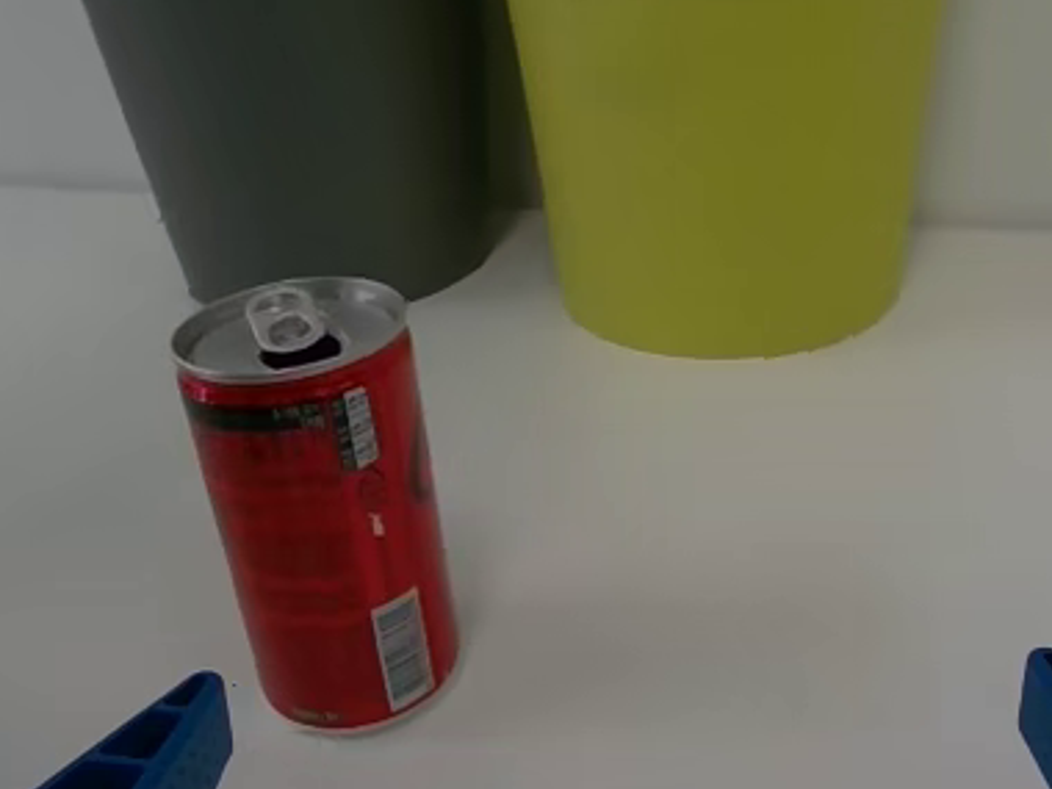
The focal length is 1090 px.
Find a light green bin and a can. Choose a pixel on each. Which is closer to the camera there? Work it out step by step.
Light green bin: at (729, 20), depth ~ 37.6 cm
Can: at (316, 502), depth ~ 23.7 cm
Compare the depths: 23.7 < 37.6
Closer to the camera: can
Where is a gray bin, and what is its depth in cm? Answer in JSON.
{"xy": [275, 20], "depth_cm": 43.6}
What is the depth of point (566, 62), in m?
0.408
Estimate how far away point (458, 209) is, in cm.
53.1
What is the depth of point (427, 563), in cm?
26.4
